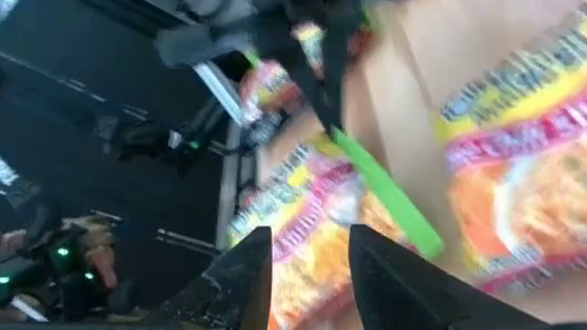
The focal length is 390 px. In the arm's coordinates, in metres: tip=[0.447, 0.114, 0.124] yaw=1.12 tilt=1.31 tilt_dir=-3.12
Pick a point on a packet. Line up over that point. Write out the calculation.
Packet: at (548, 126)
Where the gripper would land: (560, 318)
Error right in the picture ≈ 0.041 m, ignoring height (the point only appears left of the landing spot because of the viewpoint)
Error up in the picture ≈ 0.058 m
Picture right, in the arm's axes = (cos(yaw), sin(yaw)) = (cos(1.12), sin(1.12)) = (0.436, 0.900)
Picture up, in the arm's axes = (-sin(yaw), cos(yaw)) = (-0.900, 0.436)
Move = error right × picture right + error up × picture up = 0.041 × (0.436, 0.900) + 0.058 × (-0.900, 0.436) = (-0.034, 0.062) m
New position = tip + move = (0.447, 0.114) + (-0.034, 0.062) = (0.413, 0.176) m
Distance to move = √((-0.034)² + 0.062²) = 0.071 m
Lined up before the move (within 0.02 m)? 0.071 ≥ 0.02, so no
